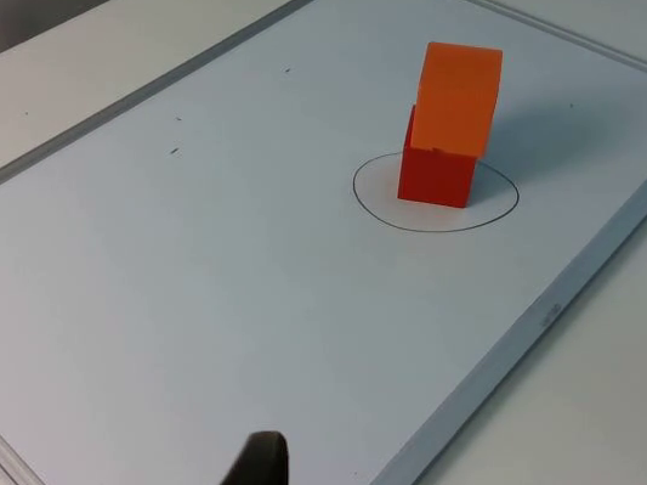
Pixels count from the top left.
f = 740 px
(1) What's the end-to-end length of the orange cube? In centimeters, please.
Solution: 10.9
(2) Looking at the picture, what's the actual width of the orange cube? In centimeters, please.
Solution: 5.1
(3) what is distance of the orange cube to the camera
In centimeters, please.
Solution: 46.7
